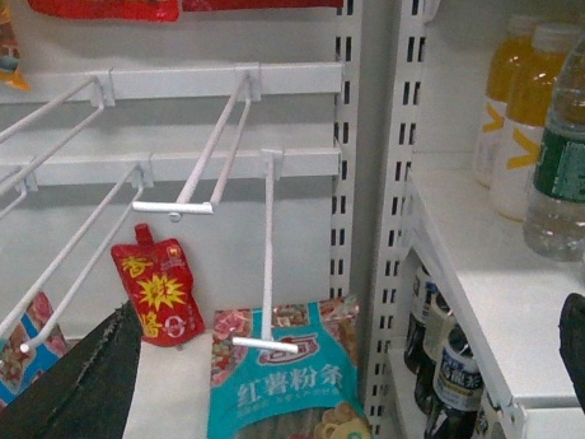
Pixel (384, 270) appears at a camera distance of 28.0 inches.
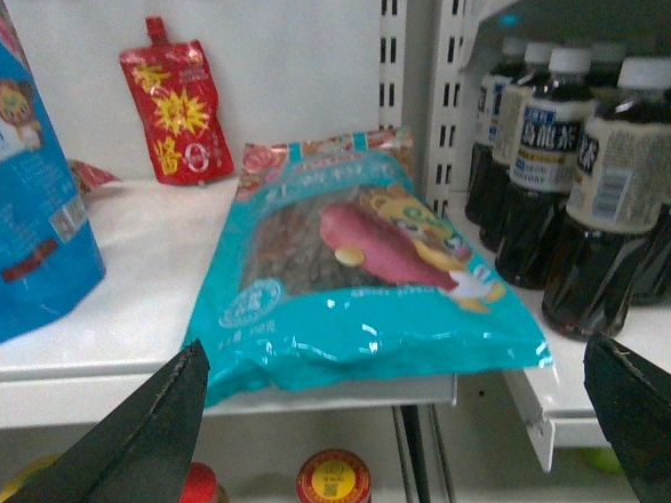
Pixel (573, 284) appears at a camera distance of 13.7 inches.
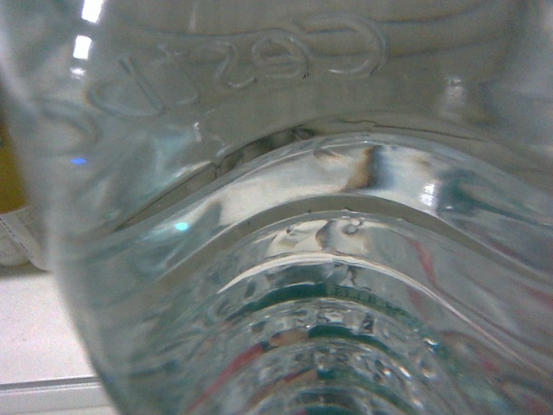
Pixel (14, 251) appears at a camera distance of 16.9 inches.
